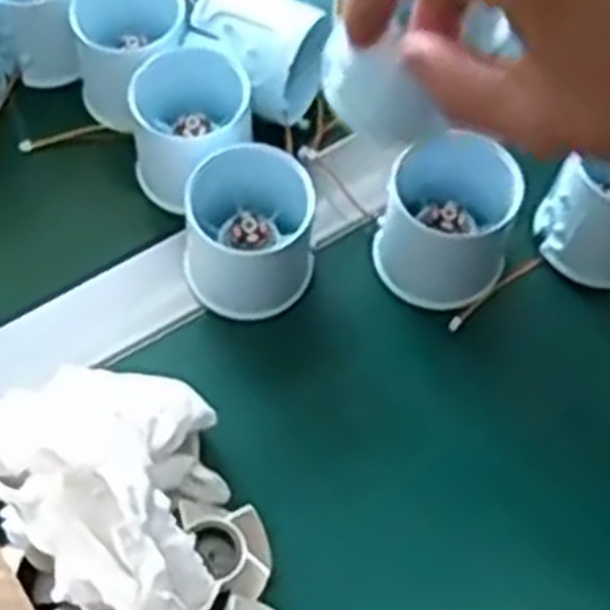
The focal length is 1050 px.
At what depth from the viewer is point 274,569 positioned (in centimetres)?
39.0

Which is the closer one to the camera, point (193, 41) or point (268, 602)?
point (268, 602)

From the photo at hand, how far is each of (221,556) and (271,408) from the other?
0.225ft

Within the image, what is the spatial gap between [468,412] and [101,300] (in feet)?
0.729

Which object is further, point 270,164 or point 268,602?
point 270,164

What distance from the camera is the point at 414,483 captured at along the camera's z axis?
16.21 inches

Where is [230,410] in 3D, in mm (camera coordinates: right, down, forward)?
(-30, 43, 422)

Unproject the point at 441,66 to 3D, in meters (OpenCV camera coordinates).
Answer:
(0.040, -0.071, 0.329)

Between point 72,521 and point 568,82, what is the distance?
0.206 metres

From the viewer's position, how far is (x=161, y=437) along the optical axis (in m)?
0.374

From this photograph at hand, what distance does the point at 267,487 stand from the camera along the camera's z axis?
0.406m

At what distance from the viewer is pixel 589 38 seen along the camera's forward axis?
0.277 meters

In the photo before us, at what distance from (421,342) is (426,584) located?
0.104 metres

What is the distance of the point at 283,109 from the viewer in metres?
0.484

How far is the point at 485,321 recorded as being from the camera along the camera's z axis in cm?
45.6

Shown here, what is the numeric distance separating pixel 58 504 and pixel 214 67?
0.212 m

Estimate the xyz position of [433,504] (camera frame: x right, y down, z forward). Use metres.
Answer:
(0.049, 0.078, 0.410)

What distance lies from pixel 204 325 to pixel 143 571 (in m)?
0.146

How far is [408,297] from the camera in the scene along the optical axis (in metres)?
0.457

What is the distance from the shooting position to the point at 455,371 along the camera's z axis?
44.3 centimetres
